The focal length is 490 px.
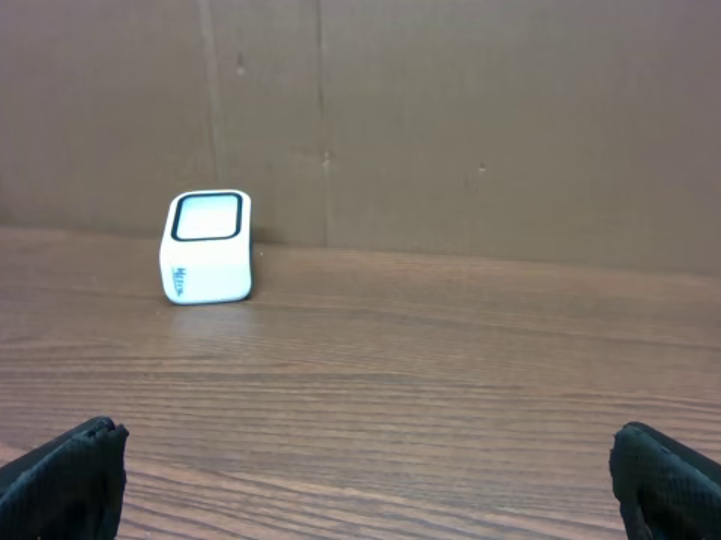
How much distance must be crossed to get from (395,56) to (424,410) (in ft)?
1.284

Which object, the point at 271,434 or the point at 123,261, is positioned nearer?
the point at 271,434

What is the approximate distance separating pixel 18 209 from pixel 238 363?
1.792 feet

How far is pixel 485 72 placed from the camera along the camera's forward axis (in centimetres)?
53.5

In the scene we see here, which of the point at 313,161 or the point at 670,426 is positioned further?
the point at 313,161

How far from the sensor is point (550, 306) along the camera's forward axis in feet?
1.675

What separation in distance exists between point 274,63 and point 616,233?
0.459 meters

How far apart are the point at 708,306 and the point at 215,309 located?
52.7 centimetres

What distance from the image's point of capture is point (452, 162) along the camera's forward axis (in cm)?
58.4

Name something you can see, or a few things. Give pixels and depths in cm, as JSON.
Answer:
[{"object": "brown cardboard wall", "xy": [505, 120], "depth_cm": 55.2}, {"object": "scanner", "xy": [209, 246], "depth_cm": 51.0}]

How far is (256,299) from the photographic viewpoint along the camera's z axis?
53.6 cm

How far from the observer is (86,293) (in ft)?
1.812

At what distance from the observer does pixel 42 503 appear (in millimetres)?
75

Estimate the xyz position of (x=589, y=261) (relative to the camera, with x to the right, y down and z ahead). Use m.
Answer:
(0.288, -0.010, 0.599)

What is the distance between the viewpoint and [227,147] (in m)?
0.636

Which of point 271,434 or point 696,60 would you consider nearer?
point 271,434

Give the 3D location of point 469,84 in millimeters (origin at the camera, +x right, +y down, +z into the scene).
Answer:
(123, -210, 543)

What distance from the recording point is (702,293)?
534 millimetres
